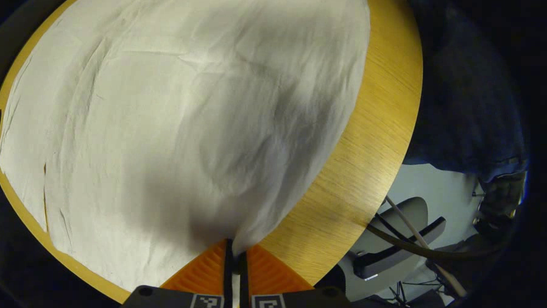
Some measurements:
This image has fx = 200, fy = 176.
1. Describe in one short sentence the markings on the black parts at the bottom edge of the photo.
They carry black and white square markers with blocky patterns.
2. What's the z-distance of the wooden table at (x=372, y=140) from the camera?
123 mm.
3. how far away is the spot at pixel (x=176, y=169) from the camera in this shot
109 mm.
4. Please tell me the depth of the spot at (x=189, y=104) as seen from the camera.
106 mm.
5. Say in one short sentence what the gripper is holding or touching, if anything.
The gripper appears to be touching or pinching the edge of a white cloth.
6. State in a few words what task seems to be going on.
Handling or folding a cloth
7. Depth estimate for the spot at pixel (x=84, y=130), please.
94 mm.
